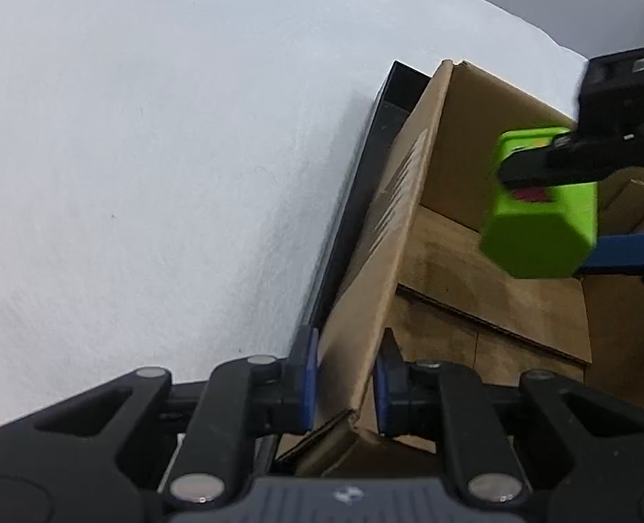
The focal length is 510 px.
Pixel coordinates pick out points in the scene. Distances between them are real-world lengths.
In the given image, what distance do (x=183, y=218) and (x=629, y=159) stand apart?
0.190 m

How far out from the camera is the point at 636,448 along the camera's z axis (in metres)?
0.063

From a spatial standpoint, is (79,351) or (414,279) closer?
(79,351)

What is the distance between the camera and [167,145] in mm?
256

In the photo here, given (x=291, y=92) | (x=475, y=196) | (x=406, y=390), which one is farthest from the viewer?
(x=291, y=92)

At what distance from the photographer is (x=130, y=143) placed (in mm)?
248

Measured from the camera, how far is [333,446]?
0.123m

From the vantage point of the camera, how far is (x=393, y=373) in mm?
109

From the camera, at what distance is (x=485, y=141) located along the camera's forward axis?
0.817 feet

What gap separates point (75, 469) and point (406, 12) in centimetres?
47.7

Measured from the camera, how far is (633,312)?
8.98 inches

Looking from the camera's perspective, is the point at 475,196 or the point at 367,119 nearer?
the point at 475,196

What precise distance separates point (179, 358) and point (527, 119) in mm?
197

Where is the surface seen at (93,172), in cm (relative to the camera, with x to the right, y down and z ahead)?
(-11.2, -4.2, 23.1)

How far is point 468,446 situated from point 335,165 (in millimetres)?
236

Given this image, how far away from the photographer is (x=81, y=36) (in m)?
0.276

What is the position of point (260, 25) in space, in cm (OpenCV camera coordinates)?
(-4.7, -17.2, 34.6)
